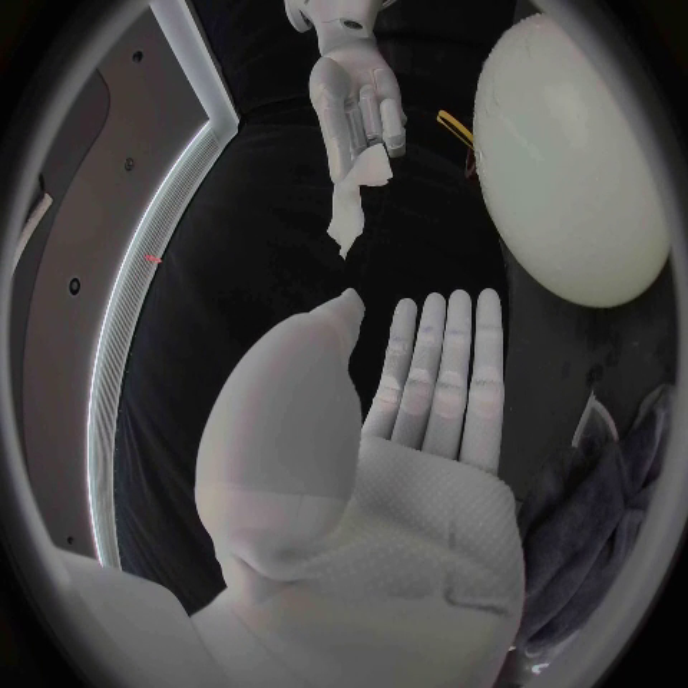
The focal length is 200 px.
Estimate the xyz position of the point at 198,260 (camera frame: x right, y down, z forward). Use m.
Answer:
(-0.697, -0.320, 0.731)

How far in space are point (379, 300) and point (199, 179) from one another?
1.265 m

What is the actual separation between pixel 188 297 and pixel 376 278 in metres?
0.821

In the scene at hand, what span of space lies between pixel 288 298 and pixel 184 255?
706mm

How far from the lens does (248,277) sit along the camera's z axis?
2.175 ft

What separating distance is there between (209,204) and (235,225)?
0.308m

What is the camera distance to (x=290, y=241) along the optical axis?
2.159 feet

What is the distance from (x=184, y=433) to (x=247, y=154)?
1.181 m

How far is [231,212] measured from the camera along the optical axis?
0.743m

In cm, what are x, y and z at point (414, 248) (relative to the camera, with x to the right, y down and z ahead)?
(22.8, -25.4, 59.0)

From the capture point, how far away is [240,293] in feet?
2.160

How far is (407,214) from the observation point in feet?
2.015

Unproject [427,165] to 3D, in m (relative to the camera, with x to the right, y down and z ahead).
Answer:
(0.355, -0.622, 0.663)

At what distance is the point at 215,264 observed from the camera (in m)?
0.705

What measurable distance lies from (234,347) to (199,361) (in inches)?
7.48

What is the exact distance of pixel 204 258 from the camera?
72.5 cm

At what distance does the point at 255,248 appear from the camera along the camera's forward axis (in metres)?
0.680

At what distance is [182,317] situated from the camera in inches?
27.40
